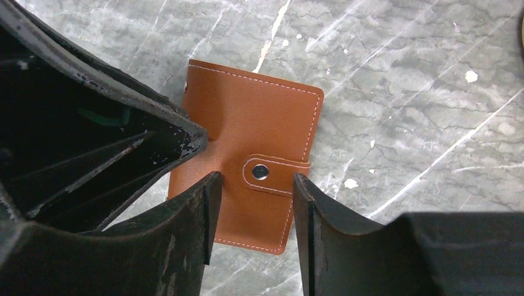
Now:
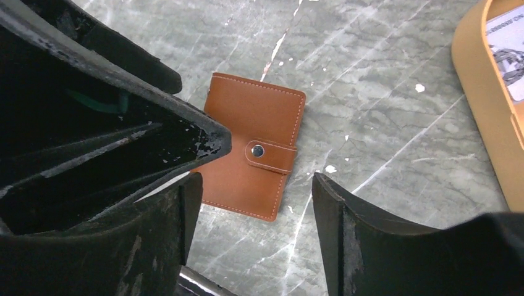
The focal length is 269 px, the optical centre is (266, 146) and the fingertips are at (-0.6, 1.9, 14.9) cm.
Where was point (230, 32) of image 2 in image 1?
out of view
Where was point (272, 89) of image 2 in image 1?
[277, 85]
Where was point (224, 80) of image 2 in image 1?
[208, 72]
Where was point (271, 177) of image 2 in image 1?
[278, 202]
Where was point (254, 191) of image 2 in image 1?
[257, 220]
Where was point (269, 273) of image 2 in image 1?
out of view
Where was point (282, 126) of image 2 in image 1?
[291, 136]
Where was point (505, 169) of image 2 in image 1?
out of view
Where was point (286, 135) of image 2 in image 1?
[297, 148]
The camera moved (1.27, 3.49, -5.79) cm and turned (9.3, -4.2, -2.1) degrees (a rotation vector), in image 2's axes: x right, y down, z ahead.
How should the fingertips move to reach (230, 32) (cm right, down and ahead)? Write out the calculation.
In image 1: out of view, so can't triangulate
Depth ≈ 22.9 cm
Right of the camera = (x - centre x) · depth / focal length = (230 - 266) · 22.9 / 269 = -3.1 cm
Down from the camera = (y - centre y) · depth / focal length = (32 - 146) · 22.9 / 269 = -9.7 cm
From the fingertips = (right, down, depth) - fingertips = (-3.1, -9.7, 22.9) - (-0.6, 1.9, 14.9) = (-2.5, -11.6, 8.0) cm
Would closing now pinch that exact spot? no
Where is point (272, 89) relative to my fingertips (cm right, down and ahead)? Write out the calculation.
In image 1: (277, 85)
Lens distortion: small
Corrected for the turn = (277, 85) rotated by (-9.3, 4.2, 2.1) degrees = (298, 130)
Shift in y = 130 - 89 = 41 px
Pixels from centre = 130 - 146 = -16 px
Depth = (focal length · move down - pixels from centre · move ahead) / shift = (269 · 3.49 - (-16) · (-5.79)) / 41 = (938.81 - 92.64) / 41 = 846.17 / 41 = 20.6 cm
Right of the camera = (x - centre x) · depth / focal length = (272 - 266) · 20.6 / 269 = 0.5 cm
Down from the camera = (y - centre y) · depth / focal length = (89 - 146) · 20.6 / 269 = -4.4 cm
From the fingertips = (right, down, depth) - fingertips = (0.5, -4.4, 20.6) - (-0.6, 1.9, 14.9) = (1.1, -6.3, 5.7) cm
Would closing now pinch that exact spot? no
